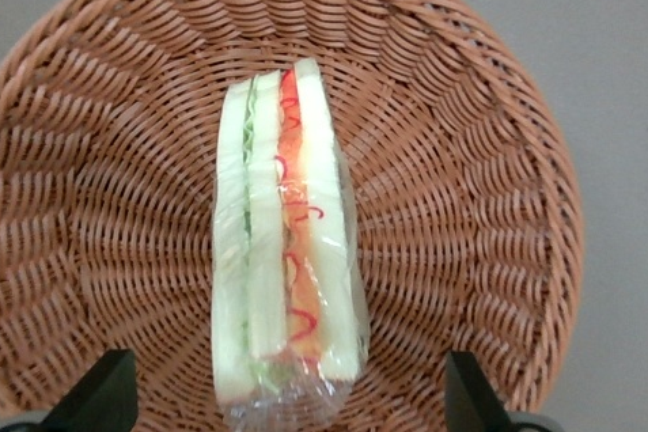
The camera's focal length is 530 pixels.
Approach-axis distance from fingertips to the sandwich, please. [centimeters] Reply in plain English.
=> 1.9 cm.
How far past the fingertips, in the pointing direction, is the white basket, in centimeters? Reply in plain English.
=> I can't tell, because I don't see any white basket.
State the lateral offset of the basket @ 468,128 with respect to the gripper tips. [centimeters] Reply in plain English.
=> About 8.0 cm to the right, I think.
